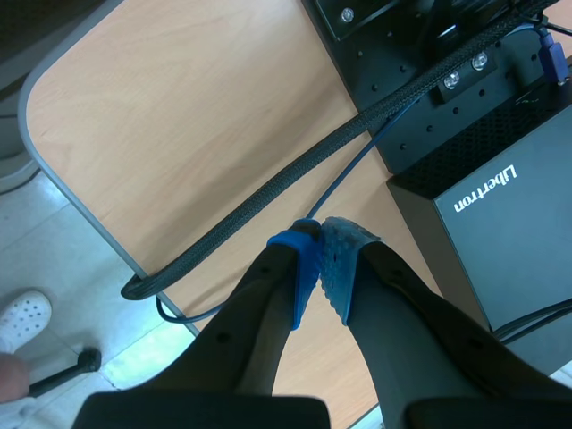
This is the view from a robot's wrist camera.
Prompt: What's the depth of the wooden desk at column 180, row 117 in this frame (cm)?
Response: 28.2 centimetres

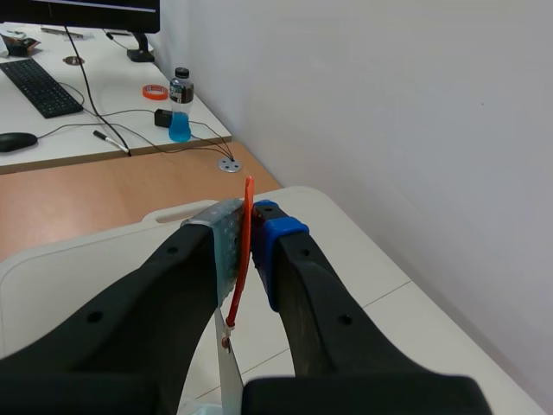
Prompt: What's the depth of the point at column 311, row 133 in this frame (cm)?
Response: 87.3 centimetres

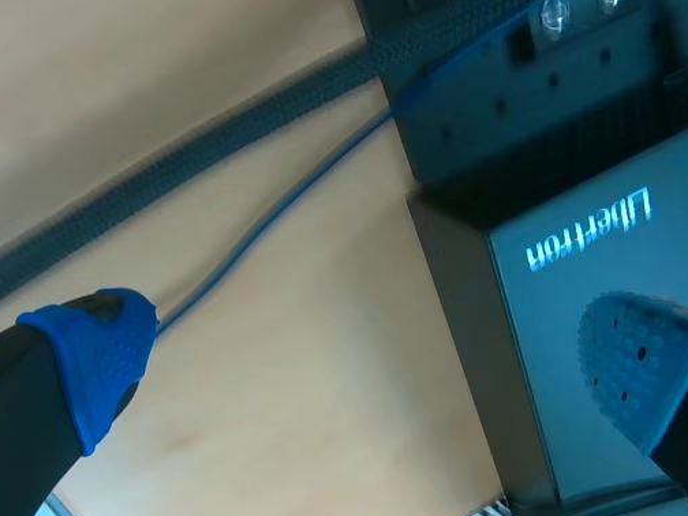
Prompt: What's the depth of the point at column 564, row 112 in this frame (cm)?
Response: 28.0 centimetres

